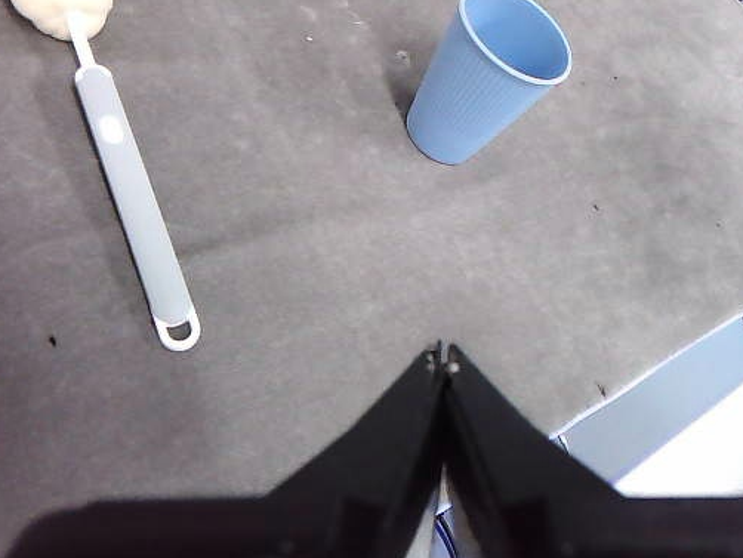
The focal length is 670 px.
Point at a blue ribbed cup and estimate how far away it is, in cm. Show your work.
Location: (475, 104)
Endpoints: (455, 163), (530, 0)
Size in the image = √((530 - 455)² + (163 - 0)²) = 179 px
True size ≈ 12.6 cm
Distance = focal length × true size / size in the image = 670 × 12.6 / 179 = 47.2 cm
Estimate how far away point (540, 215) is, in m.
0.514
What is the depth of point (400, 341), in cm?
39.7
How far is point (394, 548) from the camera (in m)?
0.082
